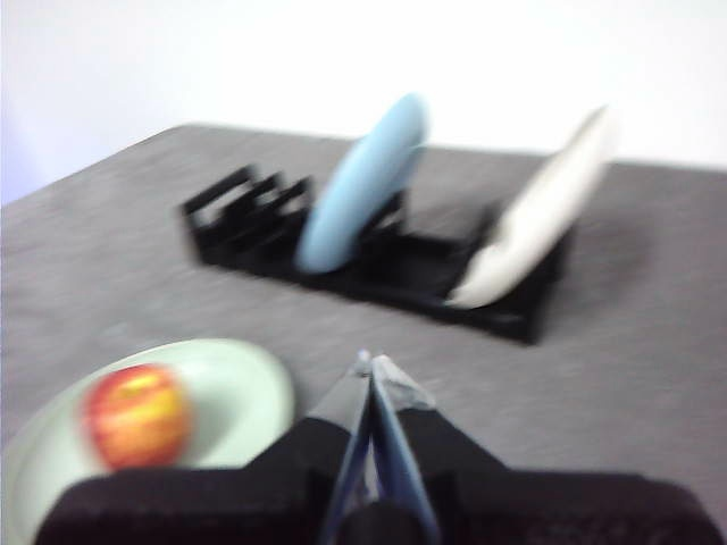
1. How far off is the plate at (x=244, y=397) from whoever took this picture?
424mm
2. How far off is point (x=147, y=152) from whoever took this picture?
962mm
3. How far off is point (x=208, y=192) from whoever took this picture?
596mm
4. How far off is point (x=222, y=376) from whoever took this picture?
444mm
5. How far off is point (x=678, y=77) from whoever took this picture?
647mm
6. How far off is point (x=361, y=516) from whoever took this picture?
84mm
